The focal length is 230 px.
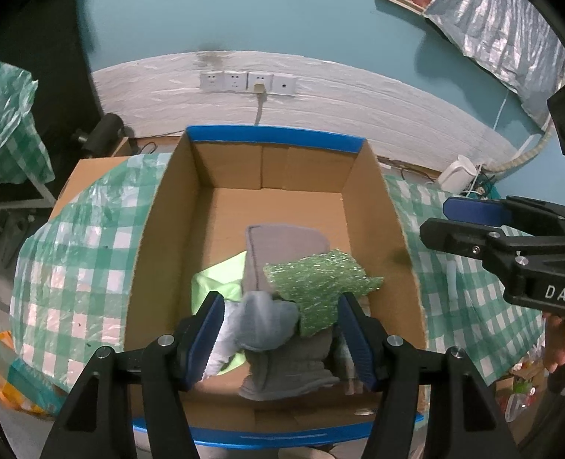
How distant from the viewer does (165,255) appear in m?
0.207

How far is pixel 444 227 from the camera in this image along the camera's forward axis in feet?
0.343

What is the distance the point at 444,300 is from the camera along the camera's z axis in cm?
28.6

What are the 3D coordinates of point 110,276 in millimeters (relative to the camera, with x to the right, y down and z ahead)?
(-240, 64, 248)

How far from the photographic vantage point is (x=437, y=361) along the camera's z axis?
6.1cm

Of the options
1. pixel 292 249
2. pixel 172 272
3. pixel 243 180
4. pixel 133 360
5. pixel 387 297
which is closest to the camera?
pixel 133 360

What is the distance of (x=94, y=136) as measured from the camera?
1.947 feet

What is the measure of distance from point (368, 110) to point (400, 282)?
0.803 meters

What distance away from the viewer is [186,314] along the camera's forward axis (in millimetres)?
235

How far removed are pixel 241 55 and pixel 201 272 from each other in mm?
714

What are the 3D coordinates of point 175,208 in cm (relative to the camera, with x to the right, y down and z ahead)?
(-11.9, -2.4, 23.6)

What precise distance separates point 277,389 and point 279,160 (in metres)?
0.264

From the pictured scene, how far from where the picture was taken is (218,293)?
0.355 feet

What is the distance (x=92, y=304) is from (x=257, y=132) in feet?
1.053

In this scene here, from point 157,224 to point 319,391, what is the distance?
9.59 inches

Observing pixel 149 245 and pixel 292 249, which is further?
pixel 292 249

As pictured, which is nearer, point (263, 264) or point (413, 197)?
point (263, 264)

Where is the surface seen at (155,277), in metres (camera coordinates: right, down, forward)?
(-0.115, 0.043, 0.182)

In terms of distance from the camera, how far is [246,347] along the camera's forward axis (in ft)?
0.530

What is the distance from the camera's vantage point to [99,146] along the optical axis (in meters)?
0.608

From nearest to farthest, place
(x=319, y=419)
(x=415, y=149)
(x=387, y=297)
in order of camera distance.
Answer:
1. (x=319, y=419)
2. (x=387, y=297)
3. (x=415, y=149)

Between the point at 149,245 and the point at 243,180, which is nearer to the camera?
the point at 149,245

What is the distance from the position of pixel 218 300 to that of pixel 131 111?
1022mm
